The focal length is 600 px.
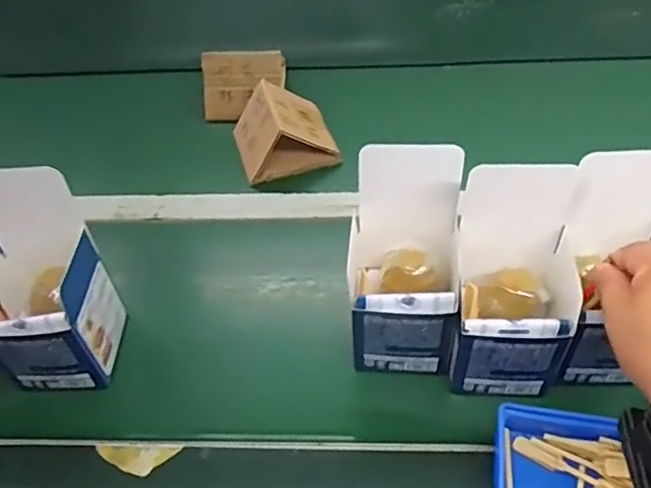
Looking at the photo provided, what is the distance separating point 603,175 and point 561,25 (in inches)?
22.49

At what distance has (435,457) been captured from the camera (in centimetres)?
46.6

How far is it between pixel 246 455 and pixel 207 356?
0.742 ft

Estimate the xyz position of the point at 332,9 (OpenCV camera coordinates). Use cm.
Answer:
(1.2, -41.5, 105.9)

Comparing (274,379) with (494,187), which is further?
(274,379)

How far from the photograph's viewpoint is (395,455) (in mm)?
467

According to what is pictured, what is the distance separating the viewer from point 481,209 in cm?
45.6

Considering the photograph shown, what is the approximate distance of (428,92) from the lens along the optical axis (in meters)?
0.788

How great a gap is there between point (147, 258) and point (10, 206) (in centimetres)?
15.4

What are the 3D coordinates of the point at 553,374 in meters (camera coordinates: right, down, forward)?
(0.185, 0.106, 0.485)

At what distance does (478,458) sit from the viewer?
46.1 centimetres

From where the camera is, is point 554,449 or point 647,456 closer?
point 647,456

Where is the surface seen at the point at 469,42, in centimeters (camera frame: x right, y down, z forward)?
(21.6, -30.1, 89.5)

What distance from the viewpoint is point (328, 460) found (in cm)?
46.9

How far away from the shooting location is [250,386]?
70.4 cm

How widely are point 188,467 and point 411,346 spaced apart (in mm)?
203

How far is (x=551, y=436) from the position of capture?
461mm

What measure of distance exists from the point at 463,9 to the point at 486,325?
0.660 meters

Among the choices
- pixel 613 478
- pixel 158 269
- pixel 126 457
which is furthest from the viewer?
pixel 158 269

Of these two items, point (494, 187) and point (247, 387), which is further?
point (247, 387)

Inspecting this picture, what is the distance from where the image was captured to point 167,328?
661 mm

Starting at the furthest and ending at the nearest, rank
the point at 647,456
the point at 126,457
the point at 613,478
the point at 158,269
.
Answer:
the point at 158,269 > the point at 126,457 > the point at 613,478 > the point at 647,456

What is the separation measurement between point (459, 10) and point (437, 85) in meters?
0.230
